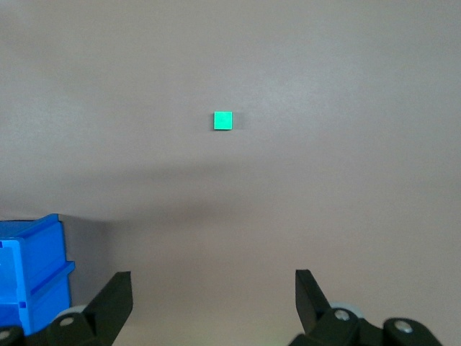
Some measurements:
How far does the camera sit from the green cube located at <224, 120>? Use a full sentence.
The green cube located at <224, 120> sits 561 millimetres from the camera.
Estimate depth: the bin located at <32, 267>. Use a full sentence.
The bin located at <32, 267> appears at a camera distance of 539 millimetres.
Would the green cube located at <224, 120> go between two walls 50 millimetres apart?
yep
